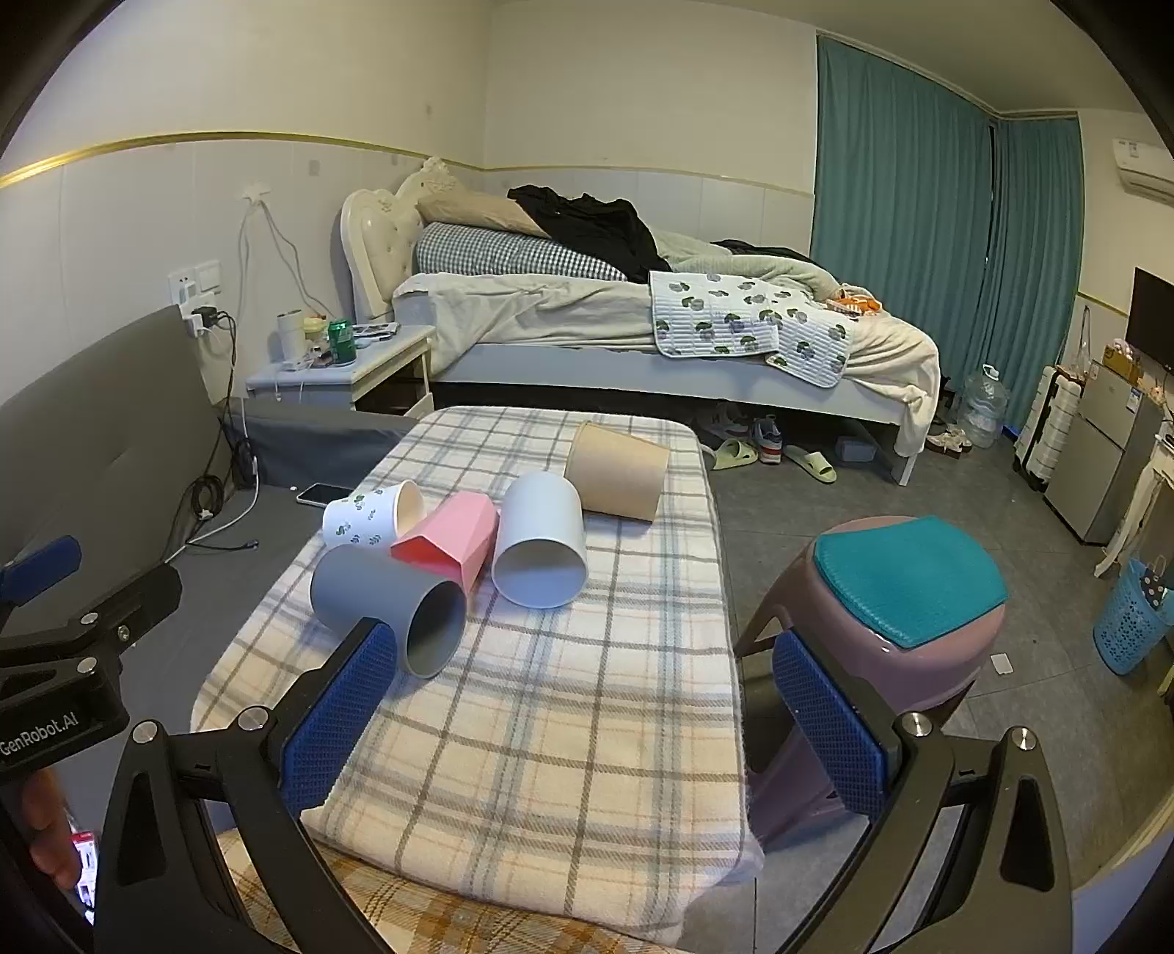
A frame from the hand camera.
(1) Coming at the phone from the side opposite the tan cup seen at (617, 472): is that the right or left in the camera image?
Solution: Left.
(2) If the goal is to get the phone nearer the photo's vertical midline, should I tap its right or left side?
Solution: Left.
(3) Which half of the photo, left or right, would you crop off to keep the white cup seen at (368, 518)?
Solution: Right.
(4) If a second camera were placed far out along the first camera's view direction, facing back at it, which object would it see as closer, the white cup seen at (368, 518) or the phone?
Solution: The phone.
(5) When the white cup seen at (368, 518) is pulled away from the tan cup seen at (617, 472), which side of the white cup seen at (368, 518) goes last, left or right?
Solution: Right.
